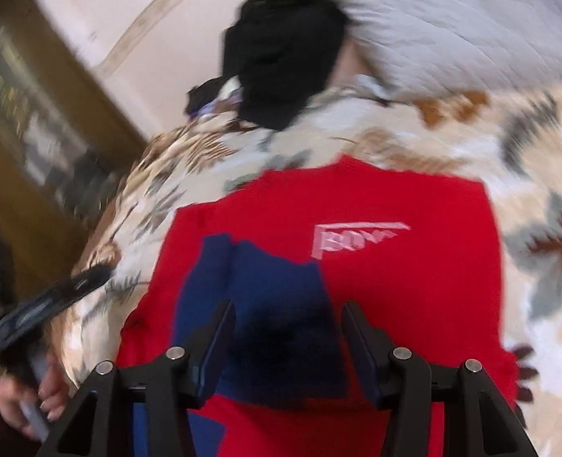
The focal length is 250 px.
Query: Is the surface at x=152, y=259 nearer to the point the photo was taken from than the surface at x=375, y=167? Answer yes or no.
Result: no
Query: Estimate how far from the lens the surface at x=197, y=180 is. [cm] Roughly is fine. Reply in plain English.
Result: From the look of it, the surface at x=197, y=180 is 46 centimeters from the camera.
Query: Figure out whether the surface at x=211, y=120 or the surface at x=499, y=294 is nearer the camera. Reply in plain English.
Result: Of the surface at x=499, y=294 and the surface at x=211, y=120, the lower depth value goes to the surface at x=499, y=294.
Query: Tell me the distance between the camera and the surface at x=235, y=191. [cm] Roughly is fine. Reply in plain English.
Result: In camera coordinates, the surface at x=235, y=191 has a depth of 35 centimeters.
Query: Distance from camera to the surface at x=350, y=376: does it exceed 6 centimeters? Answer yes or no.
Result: yes
